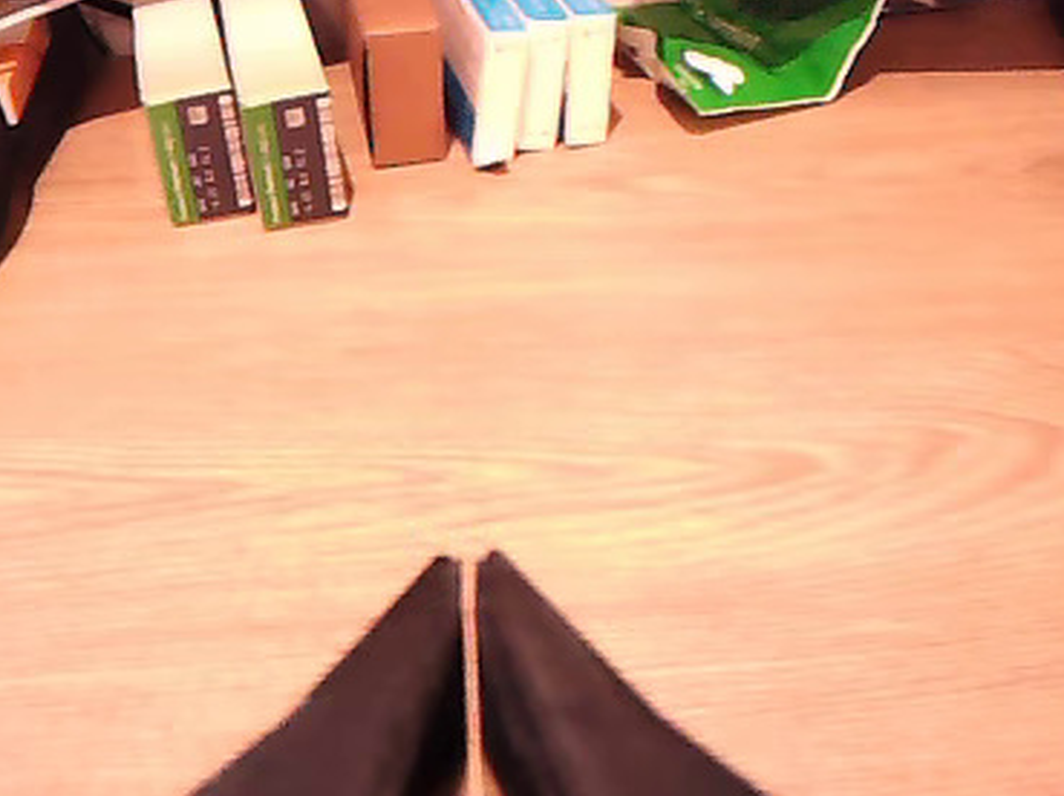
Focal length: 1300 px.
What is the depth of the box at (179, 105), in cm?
45.3
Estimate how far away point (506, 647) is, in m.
0.108
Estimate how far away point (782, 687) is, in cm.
27.4
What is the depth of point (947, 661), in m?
0.276
